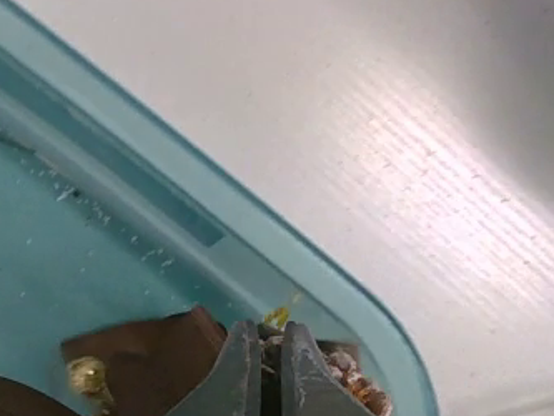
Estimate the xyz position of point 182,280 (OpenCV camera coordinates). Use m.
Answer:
(-0.042, 0.032, 0.285)

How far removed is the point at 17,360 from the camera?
27.3cm

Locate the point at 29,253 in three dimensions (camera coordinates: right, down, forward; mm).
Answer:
(-105, 20, 274)

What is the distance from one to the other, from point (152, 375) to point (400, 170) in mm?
147

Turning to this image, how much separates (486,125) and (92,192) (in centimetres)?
18.7

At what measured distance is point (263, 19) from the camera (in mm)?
299

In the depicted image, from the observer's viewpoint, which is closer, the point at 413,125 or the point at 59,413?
the point at 59,413

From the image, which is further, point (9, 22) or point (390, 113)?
point (390, 113)

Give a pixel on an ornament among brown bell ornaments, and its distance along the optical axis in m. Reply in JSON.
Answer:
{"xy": [152, 355], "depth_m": 0.267}

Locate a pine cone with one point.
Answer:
[366,388]

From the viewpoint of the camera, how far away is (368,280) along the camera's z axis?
0.306m

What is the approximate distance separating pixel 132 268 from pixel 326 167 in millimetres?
99

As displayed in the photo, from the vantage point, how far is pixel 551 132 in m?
0.323

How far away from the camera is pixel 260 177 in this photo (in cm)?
29.8

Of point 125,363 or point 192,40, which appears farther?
point 192,40

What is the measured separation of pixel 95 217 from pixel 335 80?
12.4cm

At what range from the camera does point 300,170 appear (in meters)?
0.301

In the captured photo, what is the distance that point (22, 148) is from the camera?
275mm

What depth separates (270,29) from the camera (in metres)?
0.300
